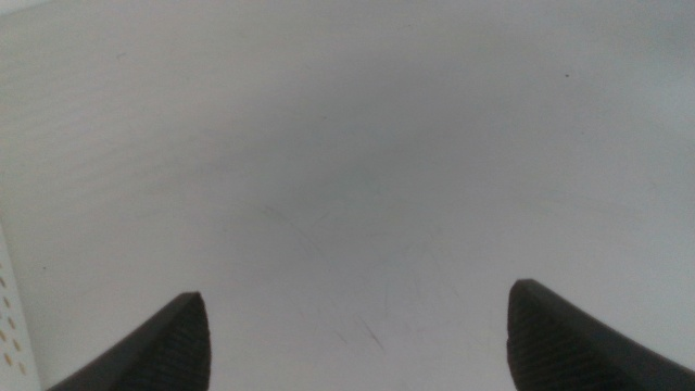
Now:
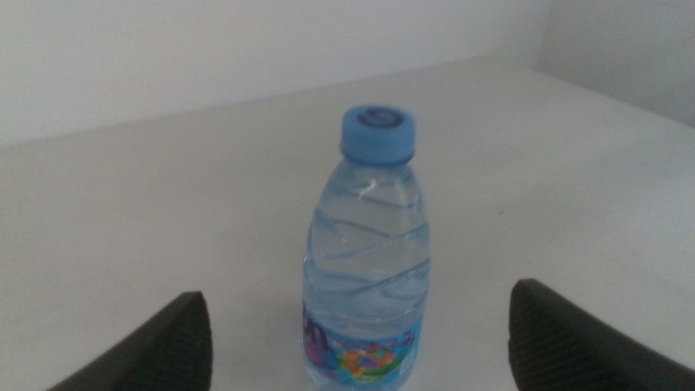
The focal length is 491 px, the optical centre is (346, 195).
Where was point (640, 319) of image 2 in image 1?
[675, 188]
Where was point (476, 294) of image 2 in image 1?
[527, 160]
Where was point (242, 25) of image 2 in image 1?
out of view
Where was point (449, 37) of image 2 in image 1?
out of view
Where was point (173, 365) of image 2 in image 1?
on the gripper
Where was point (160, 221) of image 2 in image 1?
[241, 78]
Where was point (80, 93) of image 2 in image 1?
out of view
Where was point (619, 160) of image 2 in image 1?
out of view
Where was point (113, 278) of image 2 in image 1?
[211, 137]
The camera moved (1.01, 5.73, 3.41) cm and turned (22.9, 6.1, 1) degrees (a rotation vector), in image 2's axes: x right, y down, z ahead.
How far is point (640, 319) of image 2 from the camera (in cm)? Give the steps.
Same point in image 1: (675, 188)
Lens distortion: small
Without the rotation = (675, 188) rotated by (-22.9, -6.1, -1) degrees = (626, 382)
Shift in y = 382 - 319 = 63 px
Pixels from centre = 382 - 195 = 187 px
Depth = (focal length * move down - pixels from centre * move ahead) / shift = (491 * 5.73 - 187 * 3.41) / 63 = (2813.43 - 637.67) / 63 = 2175.76 / 63 = 34.5 cm
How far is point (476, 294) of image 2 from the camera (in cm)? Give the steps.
Same point in image 1: (527, 160)
Lens distortion: small
Without the rotation = (527, 160) rotated by (-22.9, -6.1, -1) degrees = (478, 357)
Shift in y = 357 - 294 = 63 px
Pixels from centre = 357 - 195 = 162 px
Depth = (focal length * move down - pixels from centre * move ahead) / shift = (491 * 5.73 - 162 * 3.41) / 63 = (2813.43 - 552.42) / 63 = 2261.01 / 63 = 35.9 cm
